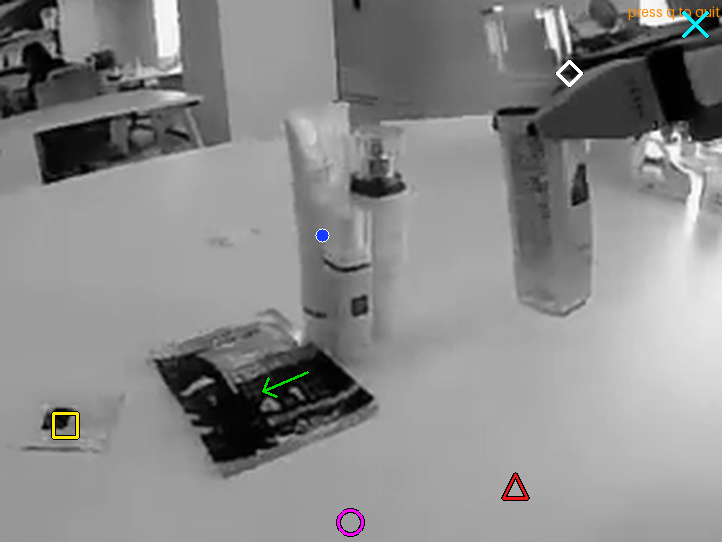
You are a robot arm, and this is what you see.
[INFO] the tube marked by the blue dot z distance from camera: 37.4 cm.
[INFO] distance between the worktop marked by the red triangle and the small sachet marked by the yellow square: 30.5 cm.
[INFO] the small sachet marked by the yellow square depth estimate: 33.1 cm.
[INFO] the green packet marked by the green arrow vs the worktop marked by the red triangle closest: The worktop.
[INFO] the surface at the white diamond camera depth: 18.6 cm.
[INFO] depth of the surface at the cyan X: 20.3 cm.
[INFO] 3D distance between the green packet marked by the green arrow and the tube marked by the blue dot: 11.7 cm.
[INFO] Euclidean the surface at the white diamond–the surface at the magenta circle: 24.1 cm.
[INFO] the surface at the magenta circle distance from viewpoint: 27.0 cm.
